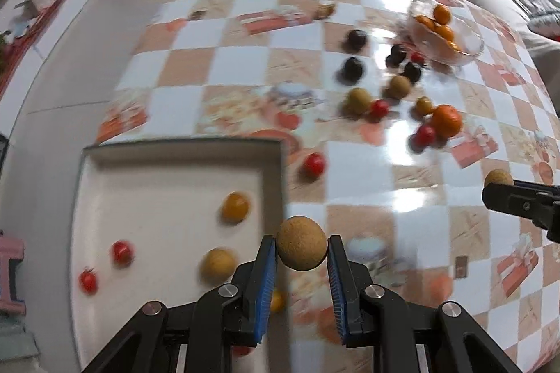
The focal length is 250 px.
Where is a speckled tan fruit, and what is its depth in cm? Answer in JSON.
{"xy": [302, 243], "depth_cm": 10.8}
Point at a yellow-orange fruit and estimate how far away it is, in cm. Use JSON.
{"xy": [235, 205], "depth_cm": 19.7}
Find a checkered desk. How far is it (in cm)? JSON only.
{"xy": [226, 61], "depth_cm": 26.8}
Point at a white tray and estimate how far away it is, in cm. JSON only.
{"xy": [168, 160], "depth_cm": 22.2}
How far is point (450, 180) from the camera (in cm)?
24.6
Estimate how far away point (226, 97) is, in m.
0.25
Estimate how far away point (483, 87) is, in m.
0.30
